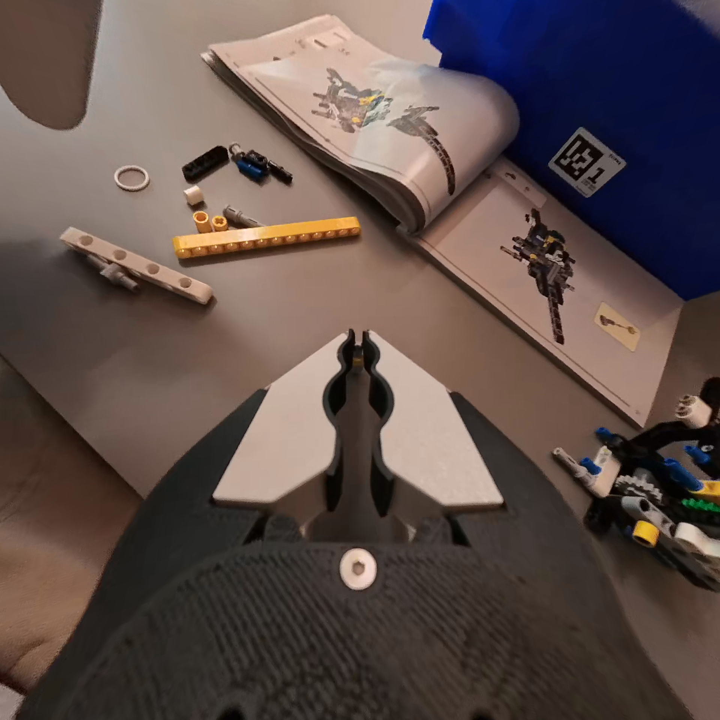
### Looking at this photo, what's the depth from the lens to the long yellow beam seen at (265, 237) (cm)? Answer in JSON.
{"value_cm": 16.6}

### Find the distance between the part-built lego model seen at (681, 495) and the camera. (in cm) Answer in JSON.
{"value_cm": 15.0}

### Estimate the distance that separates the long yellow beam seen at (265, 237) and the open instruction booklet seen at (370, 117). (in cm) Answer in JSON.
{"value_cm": 12.2}

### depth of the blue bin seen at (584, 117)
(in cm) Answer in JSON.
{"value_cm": 19.9}

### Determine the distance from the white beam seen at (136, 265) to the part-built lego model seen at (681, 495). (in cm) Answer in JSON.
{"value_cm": 28.9}

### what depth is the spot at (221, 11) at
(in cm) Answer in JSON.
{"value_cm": 22.6}

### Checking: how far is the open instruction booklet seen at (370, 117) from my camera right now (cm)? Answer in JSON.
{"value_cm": 20.6}

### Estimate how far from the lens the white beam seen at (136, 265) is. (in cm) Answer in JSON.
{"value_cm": 14.4}

